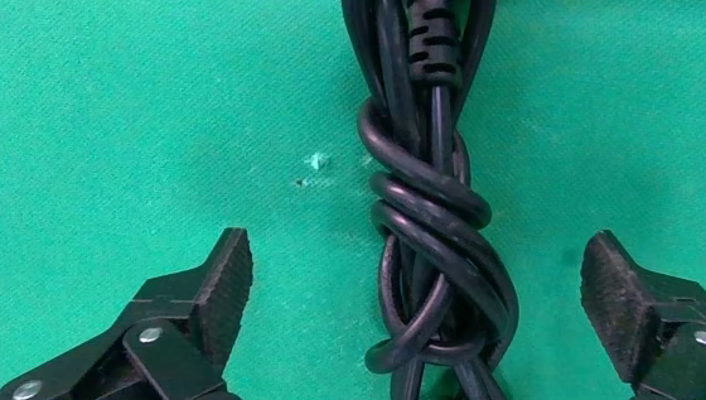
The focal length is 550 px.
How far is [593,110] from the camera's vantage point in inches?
6.64

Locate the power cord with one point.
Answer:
[434, 229]

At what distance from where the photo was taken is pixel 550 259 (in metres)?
0.178

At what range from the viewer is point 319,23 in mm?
179

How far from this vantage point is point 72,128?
7.78 inches

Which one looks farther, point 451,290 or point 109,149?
point 109,149

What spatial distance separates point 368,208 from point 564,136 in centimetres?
6.7

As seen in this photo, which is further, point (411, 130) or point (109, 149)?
point (109, 149)

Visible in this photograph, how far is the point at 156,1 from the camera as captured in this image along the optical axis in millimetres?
186

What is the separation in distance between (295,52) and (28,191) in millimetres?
111

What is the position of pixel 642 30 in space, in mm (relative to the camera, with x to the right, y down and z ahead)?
(88, -51, 163)

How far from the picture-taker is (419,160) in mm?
144

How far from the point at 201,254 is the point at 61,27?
0.294 feet

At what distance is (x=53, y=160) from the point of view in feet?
0.658

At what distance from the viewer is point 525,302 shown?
180 millimetres

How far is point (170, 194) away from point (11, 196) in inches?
2.40

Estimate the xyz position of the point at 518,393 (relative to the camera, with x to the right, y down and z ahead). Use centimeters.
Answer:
(5.8, 6.7, 18.5)
